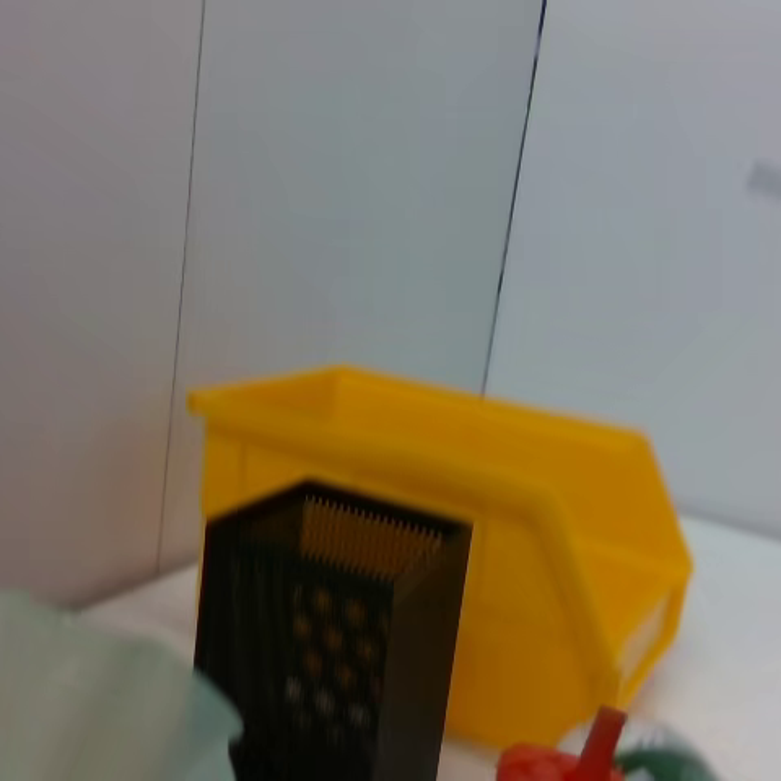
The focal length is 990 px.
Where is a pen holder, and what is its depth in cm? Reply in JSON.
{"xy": [334, 651], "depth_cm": 31.7}
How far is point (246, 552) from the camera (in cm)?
32.5
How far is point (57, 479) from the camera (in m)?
0.483
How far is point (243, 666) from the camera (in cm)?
33.4
